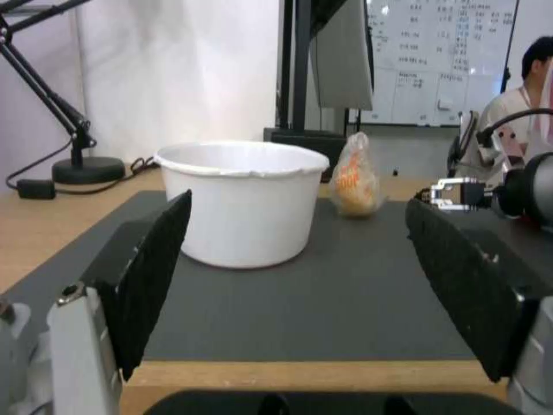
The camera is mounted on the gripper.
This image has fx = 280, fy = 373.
How far from the camera would you say the point at column 211, row 221 is, in inches? -> It's about 11.7 inches away.
Find the distance between the point at column 325, row 334 and the point at column 393, row 117. (Unit: inches) -> ~117.3 inches
Would you say the point at column 18, row 289 or the point at column 393, row 117 is farther from the camera? -> The point at column 393, row 117 is more distant.
Can you tell how far the point at column 378, row 20 is from the camera, in inches? -> Around 104.2 inches.
